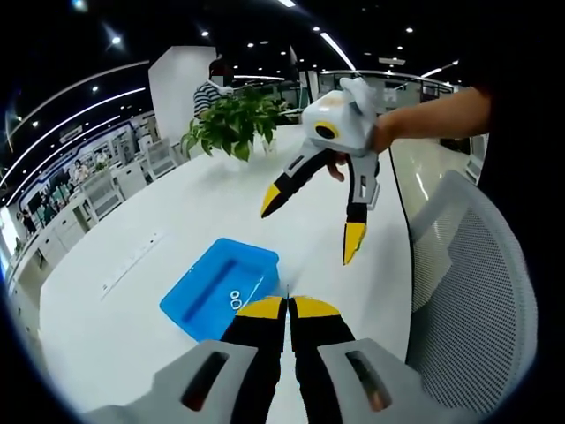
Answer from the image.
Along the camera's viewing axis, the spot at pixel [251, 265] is 313 millimeters out.
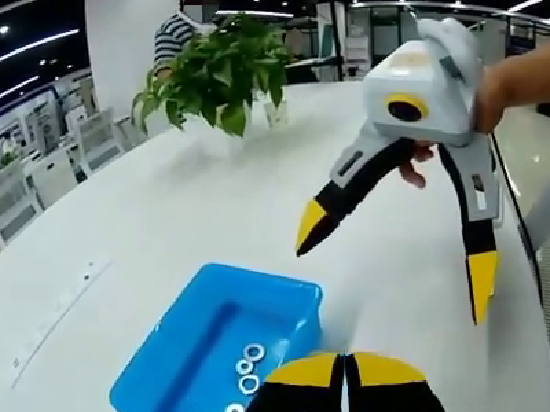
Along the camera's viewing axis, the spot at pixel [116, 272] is 384 millimeters out.
